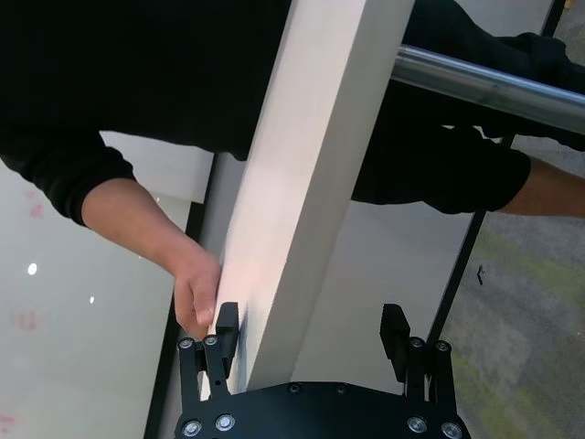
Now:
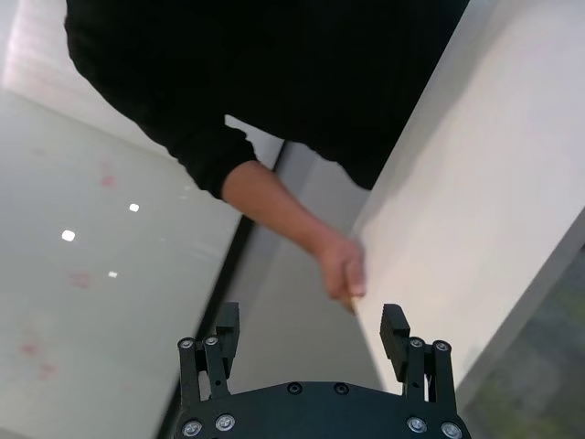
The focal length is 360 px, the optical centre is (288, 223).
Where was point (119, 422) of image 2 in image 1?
out of view
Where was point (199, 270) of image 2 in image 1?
[153, 289]
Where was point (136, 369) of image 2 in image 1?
[106, 403]
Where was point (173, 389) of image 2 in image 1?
[148, 416]
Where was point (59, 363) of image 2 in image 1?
[21, 411]
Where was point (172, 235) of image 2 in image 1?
[117, 257]
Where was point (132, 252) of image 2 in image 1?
[77, 282]
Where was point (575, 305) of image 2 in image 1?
[535, 269]
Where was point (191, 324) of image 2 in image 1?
[155, 346]
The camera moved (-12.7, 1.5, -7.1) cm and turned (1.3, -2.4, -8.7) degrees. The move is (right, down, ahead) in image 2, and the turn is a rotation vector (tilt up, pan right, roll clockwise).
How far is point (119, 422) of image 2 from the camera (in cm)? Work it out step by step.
Same point in image 1: out of view, so can't triangulate
Depth ≈ 156.5 cm
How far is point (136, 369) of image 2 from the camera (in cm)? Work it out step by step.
Same point in image 1: (106, 403)
Lens distortion: small
Corrected for the turn = (106, 403) rotated by (-1.3, 2.4, 8.7) degrees = (97, 381)
Parallax in x = 97 - 136 = -39 px
Pixels from centre = 97 - 288 = -191 px
Depth = (focal length · move right - pixels from centre · move ahead) / parallax = (360 · (-12.7) - (-191) · (-7.1)) / (-39) = (-4572 - 1356.1) / (-39) = -5928.1 / (-39) = 152.0 cm
